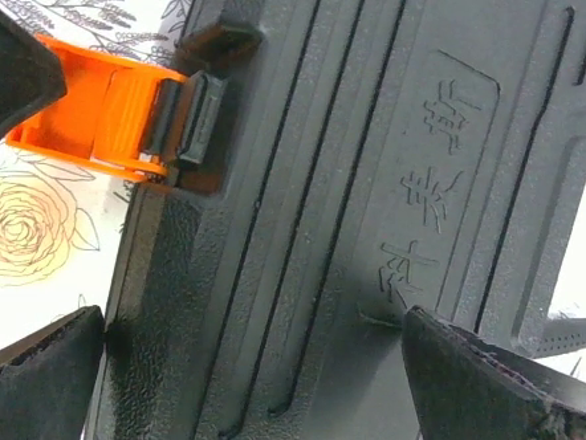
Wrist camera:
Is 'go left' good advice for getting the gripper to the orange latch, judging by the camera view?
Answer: yes
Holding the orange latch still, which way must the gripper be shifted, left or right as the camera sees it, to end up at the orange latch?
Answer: left
